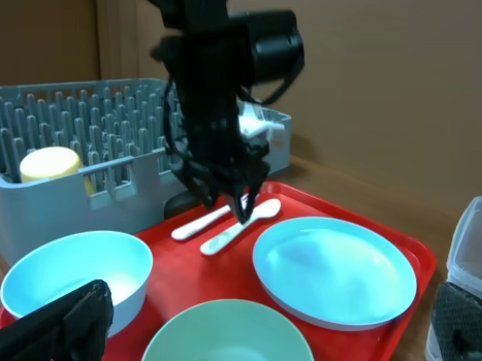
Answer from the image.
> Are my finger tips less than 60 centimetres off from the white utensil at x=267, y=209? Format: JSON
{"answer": true}
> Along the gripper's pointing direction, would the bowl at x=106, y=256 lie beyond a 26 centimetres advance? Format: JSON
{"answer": false}
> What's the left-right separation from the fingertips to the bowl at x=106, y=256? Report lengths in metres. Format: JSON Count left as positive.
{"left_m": 0.173}
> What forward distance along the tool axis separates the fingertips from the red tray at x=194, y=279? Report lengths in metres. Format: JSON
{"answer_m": 0.211}
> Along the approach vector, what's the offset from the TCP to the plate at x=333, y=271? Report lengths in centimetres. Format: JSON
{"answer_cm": 23.8}
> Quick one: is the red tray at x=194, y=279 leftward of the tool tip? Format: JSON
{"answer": true}
